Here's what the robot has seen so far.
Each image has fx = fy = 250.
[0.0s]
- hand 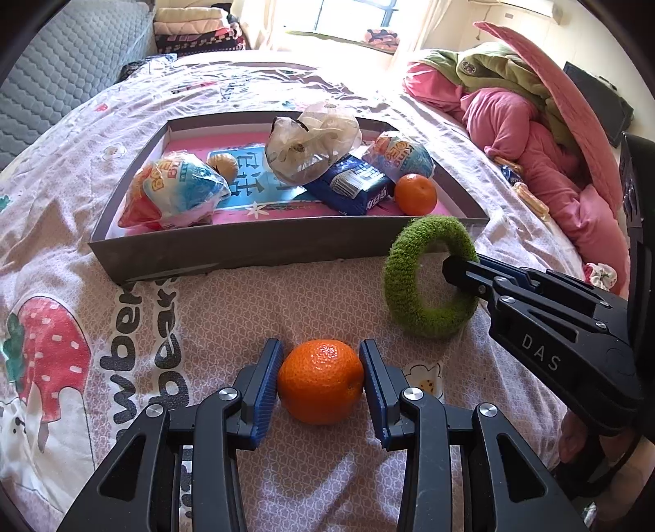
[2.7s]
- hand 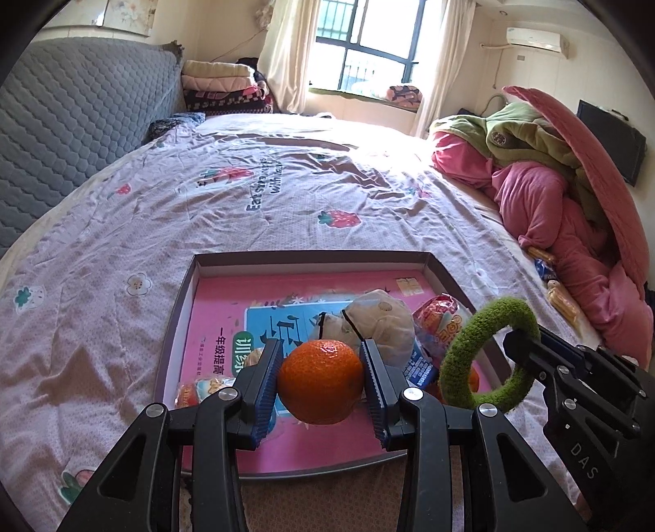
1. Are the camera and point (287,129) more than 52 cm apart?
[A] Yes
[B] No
[A]
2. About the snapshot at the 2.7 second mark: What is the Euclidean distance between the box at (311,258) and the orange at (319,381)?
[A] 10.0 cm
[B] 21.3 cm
[B]
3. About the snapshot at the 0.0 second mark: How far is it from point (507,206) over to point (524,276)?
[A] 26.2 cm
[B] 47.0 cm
[A]
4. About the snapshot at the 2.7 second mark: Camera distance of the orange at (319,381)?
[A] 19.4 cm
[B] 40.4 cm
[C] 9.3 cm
[C]
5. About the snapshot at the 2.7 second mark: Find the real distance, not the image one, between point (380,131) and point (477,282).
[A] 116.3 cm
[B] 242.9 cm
[A]
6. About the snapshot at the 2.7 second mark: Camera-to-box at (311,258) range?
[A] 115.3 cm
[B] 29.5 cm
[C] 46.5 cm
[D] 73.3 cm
[B]
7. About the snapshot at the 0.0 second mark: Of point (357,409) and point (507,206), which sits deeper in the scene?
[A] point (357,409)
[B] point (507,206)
[B]
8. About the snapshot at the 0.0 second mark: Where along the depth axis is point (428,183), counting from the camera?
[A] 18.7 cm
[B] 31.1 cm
[A]
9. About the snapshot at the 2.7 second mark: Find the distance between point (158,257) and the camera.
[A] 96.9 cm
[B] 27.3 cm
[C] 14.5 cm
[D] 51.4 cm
[B]
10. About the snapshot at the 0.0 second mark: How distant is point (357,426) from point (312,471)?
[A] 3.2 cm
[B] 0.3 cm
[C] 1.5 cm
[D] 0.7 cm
[A]
